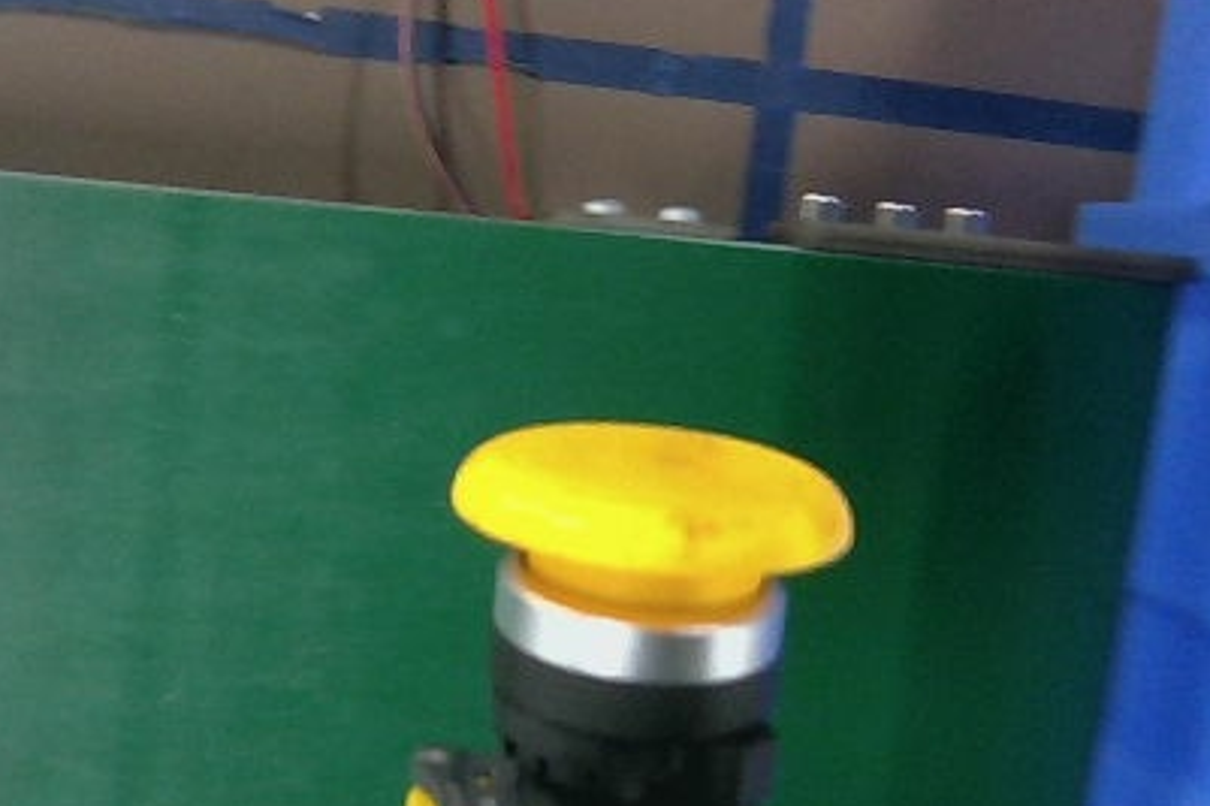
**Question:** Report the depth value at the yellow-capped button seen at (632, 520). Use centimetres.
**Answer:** 14.1

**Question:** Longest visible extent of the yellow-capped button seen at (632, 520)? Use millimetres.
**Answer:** 41

